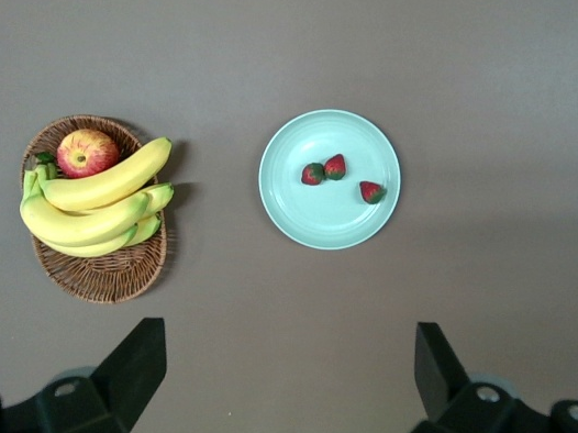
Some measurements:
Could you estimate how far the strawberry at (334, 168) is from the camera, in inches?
About 23 in.

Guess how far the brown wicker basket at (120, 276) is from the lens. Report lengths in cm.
About 65 cm.

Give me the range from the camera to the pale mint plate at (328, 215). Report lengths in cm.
About 63 cm.

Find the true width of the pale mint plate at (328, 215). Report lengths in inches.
About 8 in.

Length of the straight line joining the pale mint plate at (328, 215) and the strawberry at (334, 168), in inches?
About 3 in.

